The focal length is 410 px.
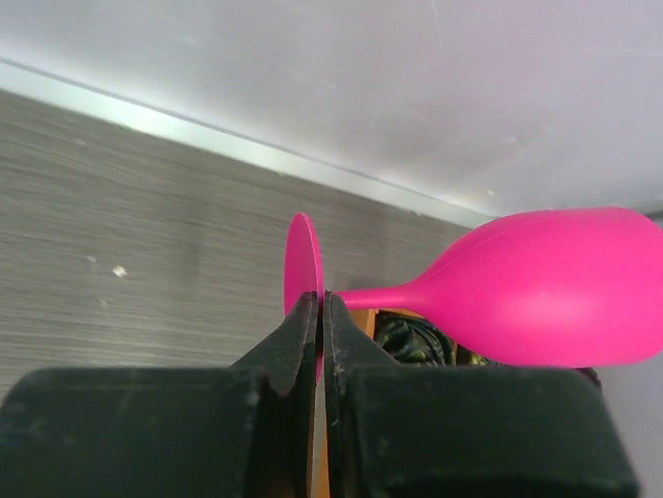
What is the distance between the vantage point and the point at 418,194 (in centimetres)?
42.5

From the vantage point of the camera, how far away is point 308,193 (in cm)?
35.8

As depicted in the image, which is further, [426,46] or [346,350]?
[426,46]

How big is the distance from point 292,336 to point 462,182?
13.11 inches

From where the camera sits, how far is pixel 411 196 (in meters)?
0.420

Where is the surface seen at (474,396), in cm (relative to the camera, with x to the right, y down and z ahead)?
(1.2, 1.2, 3.3)

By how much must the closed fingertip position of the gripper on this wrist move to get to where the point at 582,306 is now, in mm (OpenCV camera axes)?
(104, 3, 10)

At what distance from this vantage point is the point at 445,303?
0.172m

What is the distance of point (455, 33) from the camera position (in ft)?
0.698

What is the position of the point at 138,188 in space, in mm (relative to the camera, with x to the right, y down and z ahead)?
(-138, -48, 299)

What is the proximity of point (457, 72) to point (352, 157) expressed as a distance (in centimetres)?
13.7

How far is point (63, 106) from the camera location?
28.5 centimetres

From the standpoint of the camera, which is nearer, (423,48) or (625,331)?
(625,331)

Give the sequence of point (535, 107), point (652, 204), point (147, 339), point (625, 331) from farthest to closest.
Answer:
point (652, 204) → point (147, 339) → point (535, 107) → point (625, 331)

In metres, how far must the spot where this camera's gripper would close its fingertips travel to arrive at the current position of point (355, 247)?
0.225

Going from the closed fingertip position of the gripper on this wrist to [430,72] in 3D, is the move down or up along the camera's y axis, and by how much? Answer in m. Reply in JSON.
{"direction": "up", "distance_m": 0.127}

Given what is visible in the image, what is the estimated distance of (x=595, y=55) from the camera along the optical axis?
215mm

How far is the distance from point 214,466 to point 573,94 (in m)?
0.291

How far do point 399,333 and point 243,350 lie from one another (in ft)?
0.395

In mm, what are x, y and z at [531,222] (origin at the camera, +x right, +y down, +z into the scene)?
(91, -14, 178)

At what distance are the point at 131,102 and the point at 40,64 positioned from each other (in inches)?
2.34

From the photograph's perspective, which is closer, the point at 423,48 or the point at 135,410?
the point at 135,410

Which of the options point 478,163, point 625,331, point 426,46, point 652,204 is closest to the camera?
point 625,331

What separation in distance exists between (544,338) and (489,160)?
215 mm

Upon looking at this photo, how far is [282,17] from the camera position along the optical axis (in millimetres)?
217

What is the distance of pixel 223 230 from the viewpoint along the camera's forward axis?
12.66 inches

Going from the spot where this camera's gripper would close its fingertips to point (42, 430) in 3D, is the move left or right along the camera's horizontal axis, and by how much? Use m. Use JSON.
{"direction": "left", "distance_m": 0.020}
